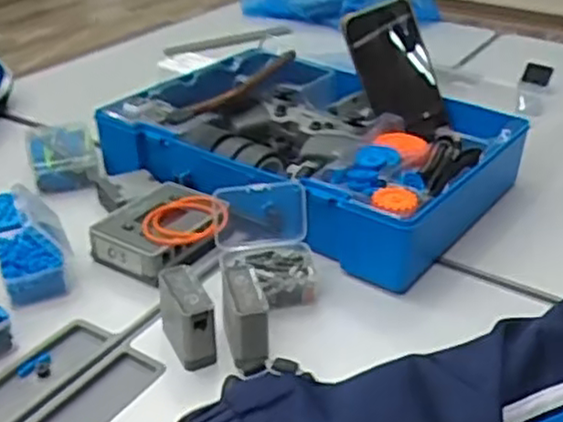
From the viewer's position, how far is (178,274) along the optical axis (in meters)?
0.509

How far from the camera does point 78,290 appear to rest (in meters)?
0.573

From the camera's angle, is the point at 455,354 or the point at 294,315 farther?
the point at 294,315

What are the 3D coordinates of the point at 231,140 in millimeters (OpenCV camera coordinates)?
(-47, -67, 676)

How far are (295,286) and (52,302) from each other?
0.191 metres

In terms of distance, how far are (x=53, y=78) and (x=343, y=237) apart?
2.147 feet

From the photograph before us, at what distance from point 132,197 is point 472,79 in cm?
56.4

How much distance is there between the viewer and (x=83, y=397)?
0.500 metres

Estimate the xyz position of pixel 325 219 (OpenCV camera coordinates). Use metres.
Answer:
(0.037, 0.007, 0.584)

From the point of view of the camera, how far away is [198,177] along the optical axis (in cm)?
66.1

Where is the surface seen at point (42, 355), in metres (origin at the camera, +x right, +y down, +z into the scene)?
(-0.171, 0.104, 0.512)

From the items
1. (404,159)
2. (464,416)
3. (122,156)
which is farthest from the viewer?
(122,156)

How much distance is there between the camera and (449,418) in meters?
0.310

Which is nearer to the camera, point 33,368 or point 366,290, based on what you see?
point 33,368

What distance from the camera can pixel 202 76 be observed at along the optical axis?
0.859 m

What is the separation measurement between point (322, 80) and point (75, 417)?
47.6cm

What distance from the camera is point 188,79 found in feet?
2.623

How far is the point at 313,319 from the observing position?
54.7 centimetres

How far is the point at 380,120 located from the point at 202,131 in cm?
17.6

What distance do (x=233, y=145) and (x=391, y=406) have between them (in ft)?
1.311

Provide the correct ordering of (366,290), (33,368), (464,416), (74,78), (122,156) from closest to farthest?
1. (464,416)
2. (33,368)
3. (366,290)
4. (122,156)
5. (74,78)

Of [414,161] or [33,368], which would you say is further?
[414,161]

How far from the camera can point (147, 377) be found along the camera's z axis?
0.502 meters
